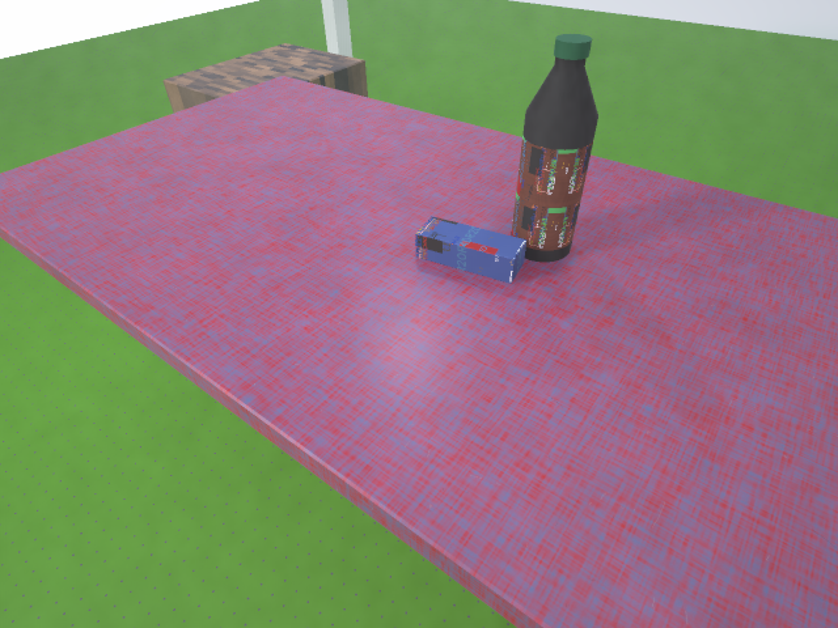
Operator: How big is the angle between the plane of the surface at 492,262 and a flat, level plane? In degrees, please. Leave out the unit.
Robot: 89
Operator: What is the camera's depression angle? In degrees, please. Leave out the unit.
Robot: 41
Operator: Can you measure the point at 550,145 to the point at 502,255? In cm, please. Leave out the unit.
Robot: 11.0
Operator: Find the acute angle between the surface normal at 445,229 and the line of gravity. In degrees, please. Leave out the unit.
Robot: 0
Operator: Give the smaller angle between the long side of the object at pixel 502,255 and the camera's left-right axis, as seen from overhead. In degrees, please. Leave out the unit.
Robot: 27
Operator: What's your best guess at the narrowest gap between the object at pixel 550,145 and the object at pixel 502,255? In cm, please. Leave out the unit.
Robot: 1.0
